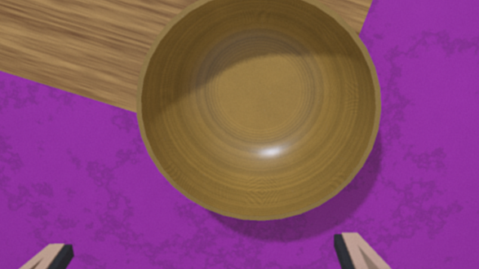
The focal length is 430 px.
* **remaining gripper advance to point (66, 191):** 18 cm
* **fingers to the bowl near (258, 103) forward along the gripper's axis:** 17 cm
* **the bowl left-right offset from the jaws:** 2 cm to the right
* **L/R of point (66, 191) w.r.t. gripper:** left
